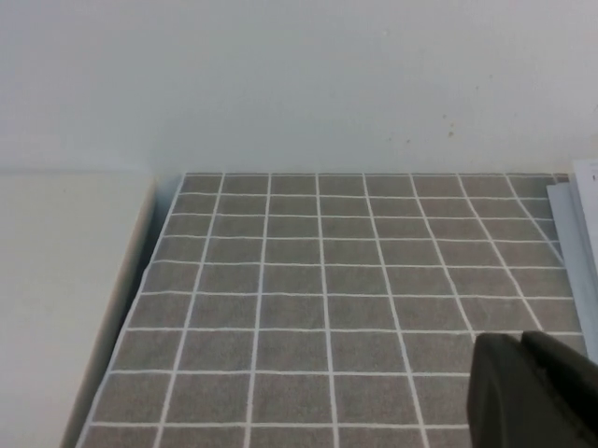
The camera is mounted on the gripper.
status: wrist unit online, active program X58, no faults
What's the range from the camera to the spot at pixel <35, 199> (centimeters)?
57.0
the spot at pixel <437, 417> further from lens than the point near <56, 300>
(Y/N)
N
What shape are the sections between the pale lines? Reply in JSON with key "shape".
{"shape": "rectangular"}
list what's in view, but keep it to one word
tiles
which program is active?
The active program is X58.
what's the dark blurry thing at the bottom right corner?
It looks like part of the gripper.
